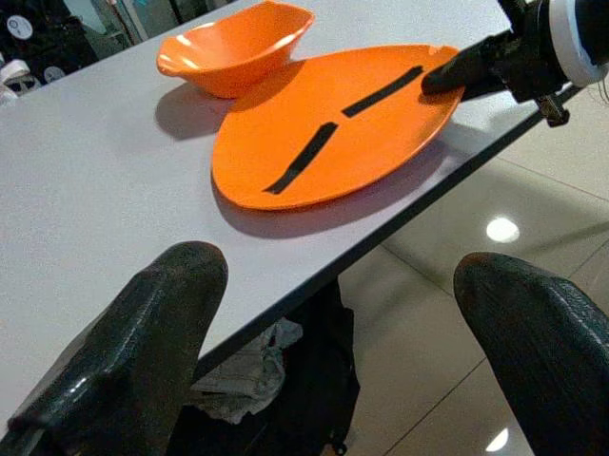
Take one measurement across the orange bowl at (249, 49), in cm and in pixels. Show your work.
Physical size ≈ 14.6 cm
Opposite edges: (178, 76), (307, 28)
Size in pixels = √((307 − 178)² + (76 − 28)²) = 138 px
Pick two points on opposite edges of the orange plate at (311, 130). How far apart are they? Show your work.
Physical size ≈ 20.7 cm
Opposite edges: (213, 153), (459, 97)
Size in pixels = √((459 − 213)² + (153 − 97)²) = 252 px
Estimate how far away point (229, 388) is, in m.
0.671
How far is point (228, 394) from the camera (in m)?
0.676
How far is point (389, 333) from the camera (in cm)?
87.0
